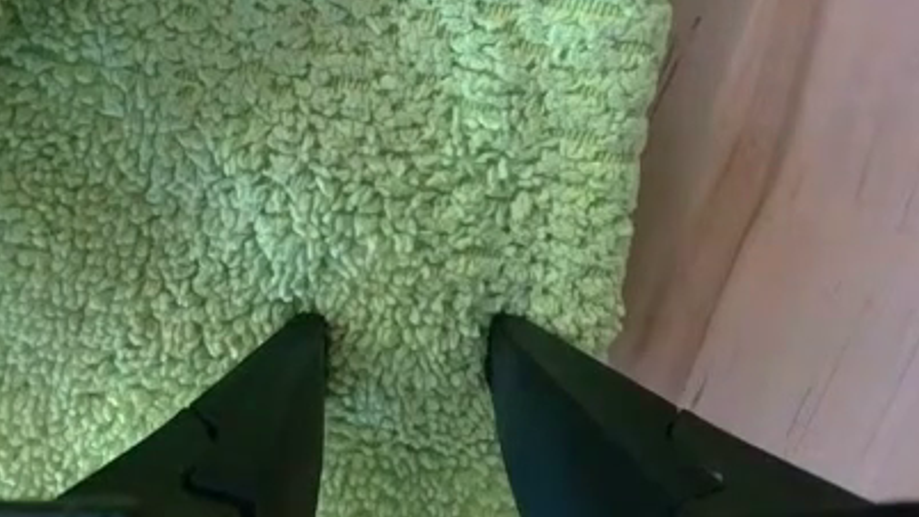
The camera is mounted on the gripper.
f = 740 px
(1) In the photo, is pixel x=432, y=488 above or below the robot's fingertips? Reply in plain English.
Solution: In the photo, pixel x=432, y=488 is below the robot's fingertips.
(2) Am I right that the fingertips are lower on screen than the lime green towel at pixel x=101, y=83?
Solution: Yes.
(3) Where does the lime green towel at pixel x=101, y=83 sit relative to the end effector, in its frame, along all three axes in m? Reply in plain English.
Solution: You'd move 0.045 m to the left, 0.039 m up and 0.005 m forward.
